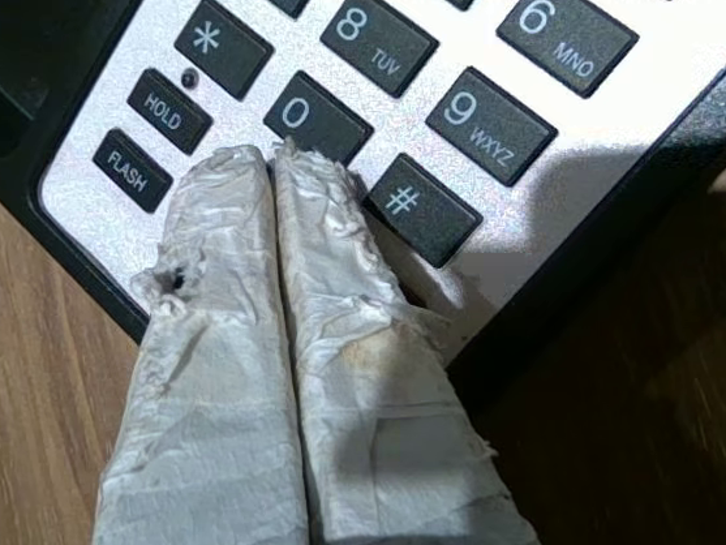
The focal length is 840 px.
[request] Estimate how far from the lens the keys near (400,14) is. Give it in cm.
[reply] 12.8 centimetres
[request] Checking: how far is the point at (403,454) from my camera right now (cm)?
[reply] 8.2 centimetres
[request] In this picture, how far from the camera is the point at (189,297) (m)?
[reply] 0.092 metres
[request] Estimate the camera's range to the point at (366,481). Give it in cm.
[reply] 7.9 centimetres
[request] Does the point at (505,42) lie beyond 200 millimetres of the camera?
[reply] no
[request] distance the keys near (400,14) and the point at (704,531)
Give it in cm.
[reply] 10.0 centimetres
